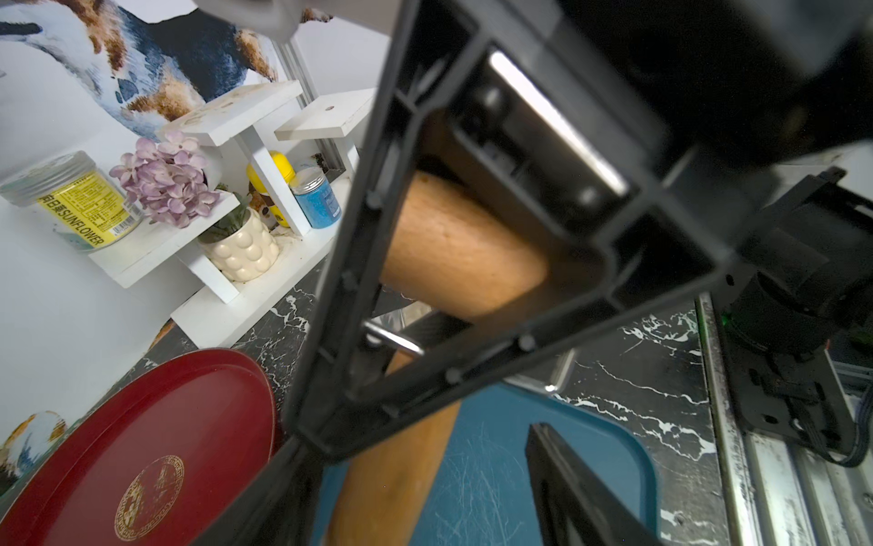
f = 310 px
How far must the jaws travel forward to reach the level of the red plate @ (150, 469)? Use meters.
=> 0.147 m.
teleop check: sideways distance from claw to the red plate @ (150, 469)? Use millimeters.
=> Left: 312 mm.
